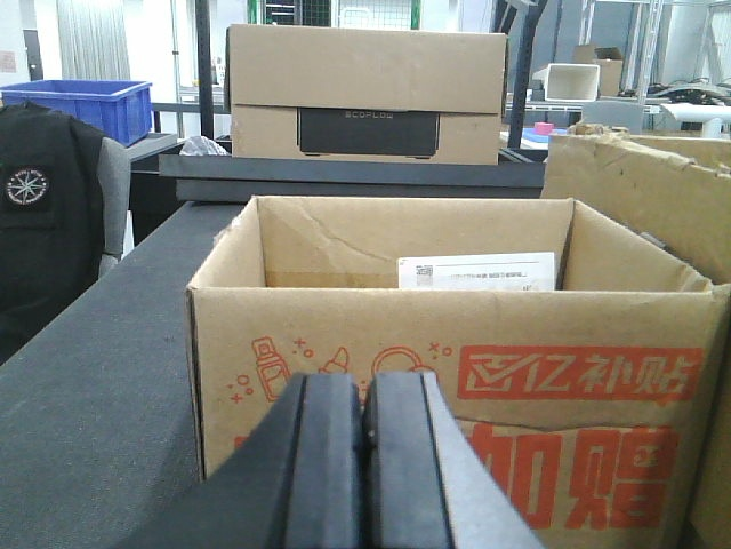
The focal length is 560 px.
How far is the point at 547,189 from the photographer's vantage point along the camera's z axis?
0.473 m

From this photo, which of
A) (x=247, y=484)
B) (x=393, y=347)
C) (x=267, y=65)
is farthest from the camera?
(x=267, y=65)

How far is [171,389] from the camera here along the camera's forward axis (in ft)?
1.414

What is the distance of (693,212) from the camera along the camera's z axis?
26.6cm

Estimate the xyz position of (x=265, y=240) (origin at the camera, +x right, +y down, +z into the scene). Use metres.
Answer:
(-0.054, -0.006, 0.355)

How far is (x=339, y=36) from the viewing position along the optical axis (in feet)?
3.064

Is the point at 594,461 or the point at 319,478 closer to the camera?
the point at 319,478

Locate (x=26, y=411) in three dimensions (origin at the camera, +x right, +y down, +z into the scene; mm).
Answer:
(-231, 114, 405)

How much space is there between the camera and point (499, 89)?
0.992m

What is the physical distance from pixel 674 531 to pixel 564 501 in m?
0.057

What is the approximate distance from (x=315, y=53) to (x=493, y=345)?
32.21 inches

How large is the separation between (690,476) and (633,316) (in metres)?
0.087

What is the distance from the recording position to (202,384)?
22.5 cm

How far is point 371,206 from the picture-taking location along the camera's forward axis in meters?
0.354

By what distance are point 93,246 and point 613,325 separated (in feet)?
3.702

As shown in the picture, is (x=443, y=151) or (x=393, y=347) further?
(x=443, y=151)

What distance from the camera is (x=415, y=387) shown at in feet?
0.308

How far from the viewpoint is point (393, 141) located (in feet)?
3.328

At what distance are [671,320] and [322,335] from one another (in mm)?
136

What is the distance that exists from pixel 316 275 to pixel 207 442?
0.143m

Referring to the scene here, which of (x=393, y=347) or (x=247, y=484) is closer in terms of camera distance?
(x=247, y=484)

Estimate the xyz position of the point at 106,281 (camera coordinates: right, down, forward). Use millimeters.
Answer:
(-280, 36, 649)

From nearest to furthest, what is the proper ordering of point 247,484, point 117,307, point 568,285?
1. point 247,484
2. point 568,285
3. point 117,307
